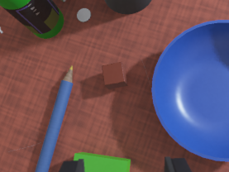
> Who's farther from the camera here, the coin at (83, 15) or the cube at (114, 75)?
the coin
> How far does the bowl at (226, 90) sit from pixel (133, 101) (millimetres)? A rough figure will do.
104 mm
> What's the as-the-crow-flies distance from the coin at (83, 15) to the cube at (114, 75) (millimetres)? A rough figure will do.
97 mm
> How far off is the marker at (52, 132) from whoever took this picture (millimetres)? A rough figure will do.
287 mm
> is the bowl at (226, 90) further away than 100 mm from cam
yes
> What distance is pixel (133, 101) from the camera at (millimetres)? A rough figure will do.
291 mm
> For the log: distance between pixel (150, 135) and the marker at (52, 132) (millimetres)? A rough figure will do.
112 mm
